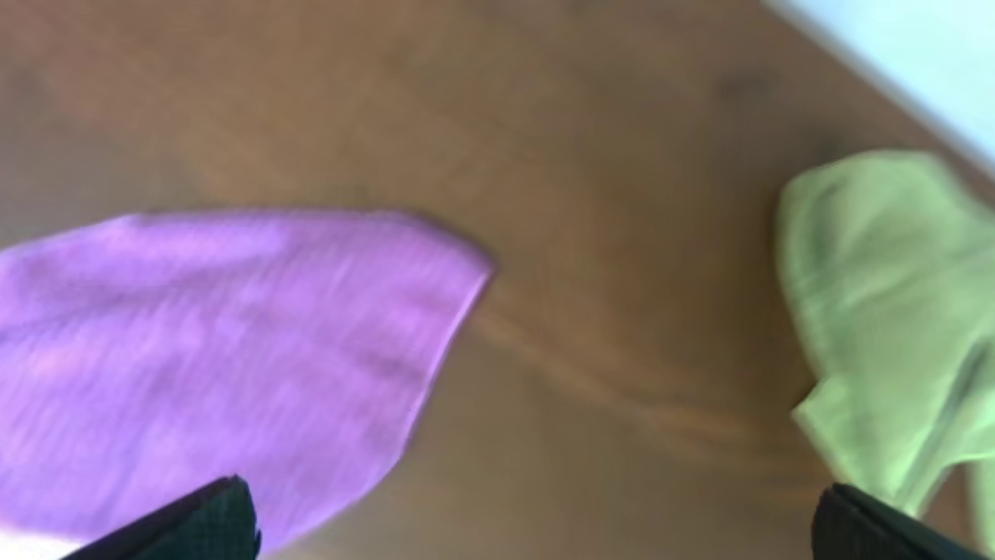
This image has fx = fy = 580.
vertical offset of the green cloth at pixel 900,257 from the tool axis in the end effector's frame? down 5.9 centimetres
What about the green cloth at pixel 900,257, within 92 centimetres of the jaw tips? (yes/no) yes
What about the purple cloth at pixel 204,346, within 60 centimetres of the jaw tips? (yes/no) yes
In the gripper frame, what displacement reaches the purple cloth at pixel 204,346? left 18.9 centimetres / down 8.2 centimetres / forward 22.0 centimetres
